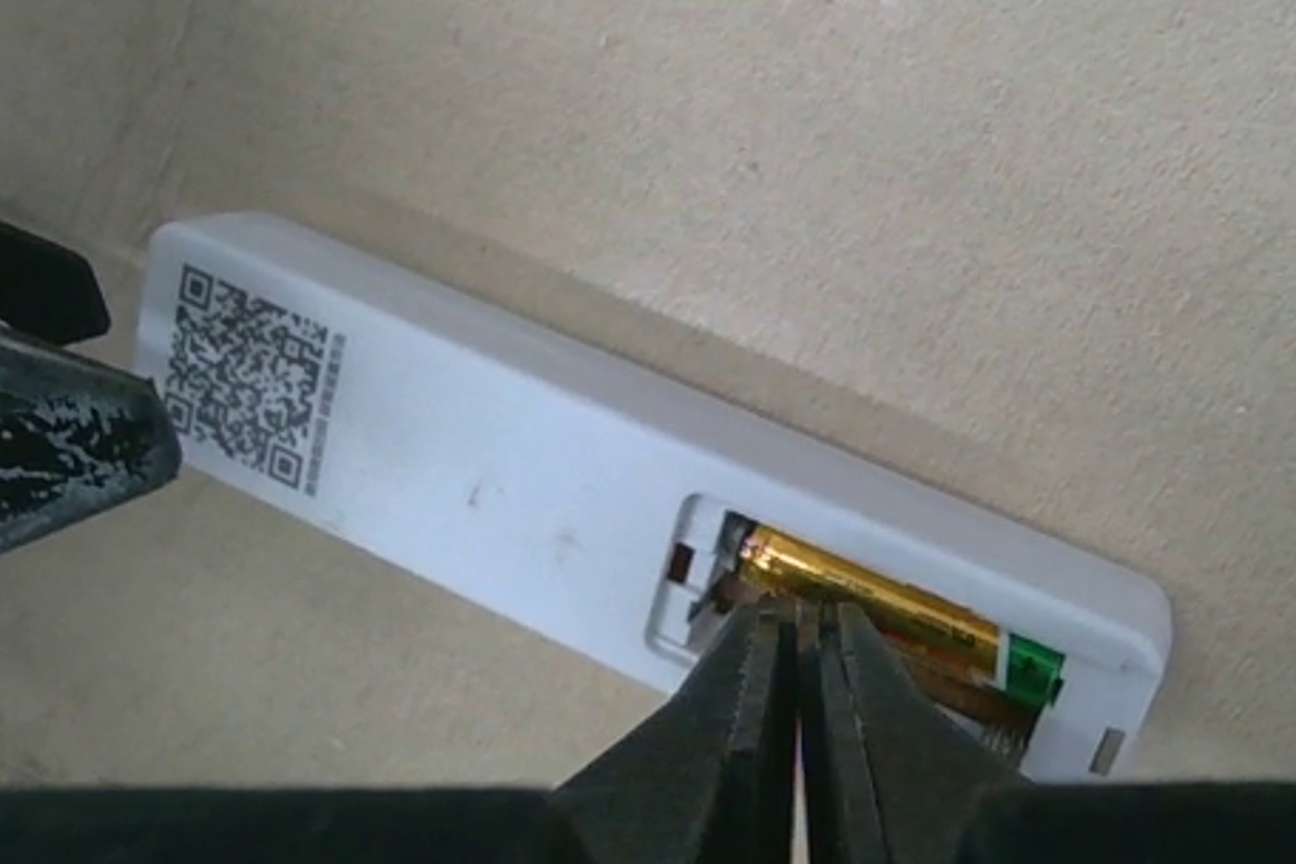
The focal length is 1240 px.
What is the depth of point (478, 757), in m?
0.20
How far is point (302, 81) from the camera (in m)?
0.18
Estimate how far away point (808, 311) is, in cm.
16.8
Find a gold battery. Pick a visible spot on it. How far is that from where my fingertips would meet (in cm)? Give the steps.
Where the fingertips would meet: at (800, 608), depth ≈ 14.8 cm
Gold battery: at (780, 564), depth ≈ 15.4 cm
Ahead = object depth - fingertip depth = 15.4 - 14.8 = 0.6 cm
Right of the fingertips ≈ -0.3 cm
Down from the fingertips ≈ -0.4 cm
Straight-line distance = sqrt(ahead^2 + right^2 + down^2) = sqrt(0.6^2 + (-0.3)^2 + (-0.4)^2) = 0.8 cm
